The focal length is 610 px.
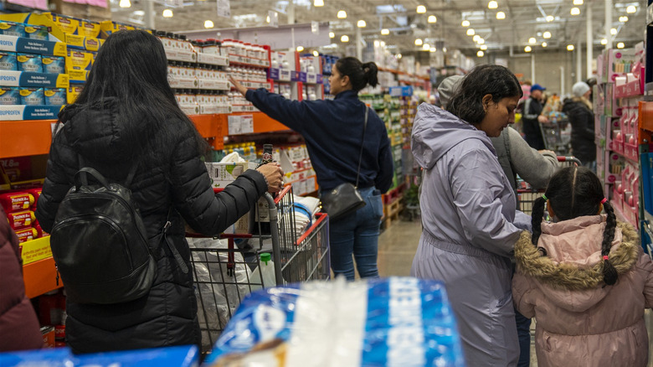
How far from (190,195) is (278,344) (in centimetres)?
118

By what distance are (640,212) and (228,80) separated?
3.04 metres

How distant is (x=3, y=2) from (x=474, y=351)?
2.89 metres

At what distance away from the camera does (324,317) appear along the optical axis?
892 millimetres

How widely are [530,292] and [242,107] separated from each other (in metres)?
3.27

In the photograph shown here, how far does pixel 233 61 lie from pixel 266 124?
22.6 inches

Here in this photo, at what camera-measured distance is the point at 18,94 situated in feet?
8.71

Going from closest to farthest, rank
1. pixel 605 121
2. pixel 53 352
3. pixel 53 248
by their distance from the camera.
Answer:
1. pixel 53 352
2. pixel 53 248
3. pixel 605 121

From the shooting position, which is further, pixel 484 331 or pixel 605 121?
pixel 605 121

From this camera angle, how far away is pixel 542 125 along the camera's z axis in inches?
451

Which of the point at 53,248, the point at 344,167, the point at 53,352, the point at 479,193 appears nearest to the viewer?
the point at 53,352

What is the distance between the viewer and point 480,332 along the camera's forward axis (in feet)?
7.58

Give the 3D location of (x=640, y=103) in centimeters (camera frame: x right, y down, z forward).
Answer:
(155, -39, 299)

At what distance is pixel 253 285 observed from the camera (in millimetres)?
2547

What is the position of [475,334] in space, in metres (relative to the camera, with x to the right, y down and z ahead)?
(0.57, 0.58, 2.33)

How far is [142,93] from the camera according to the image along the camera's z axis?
1.90m

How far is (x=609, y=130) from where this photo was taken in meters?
6.31

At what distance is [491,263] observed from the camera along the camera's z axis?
231cm

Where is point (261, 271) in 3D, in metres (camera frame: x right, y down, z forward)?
(-0.27, 0.36, 2.53)

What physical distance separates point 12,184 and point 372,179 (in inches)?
80.2

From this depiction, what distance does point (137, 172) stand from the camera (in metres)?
1.88

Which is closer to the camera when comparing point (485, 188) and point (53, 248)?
point (53, 248)

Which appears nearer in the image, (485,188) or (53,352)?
(53,352)
